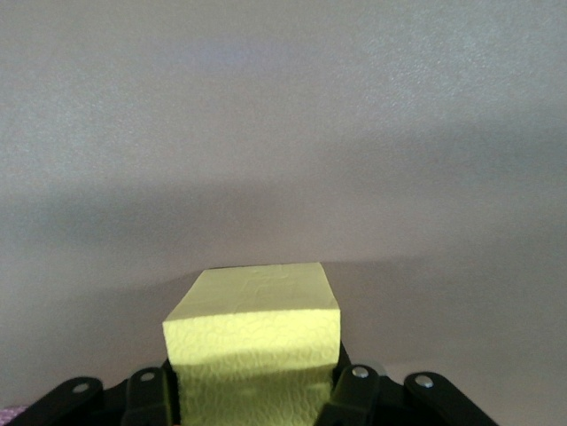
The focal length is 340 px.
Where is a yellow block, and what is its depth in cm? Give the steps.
Pixel: (252, 333)
Edge pixels: (166, 344), (338, 344)
Size in the image = 338 - 166 = 172 px
Real size: about 5.8 cm
Distance = focal length * real size / size in the image = 340 * 5.8 / 172 = 11.5 cm
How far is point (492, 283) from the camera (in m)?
0.177
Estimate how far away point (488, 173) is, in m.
0.165
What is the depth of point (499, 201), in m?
0.168
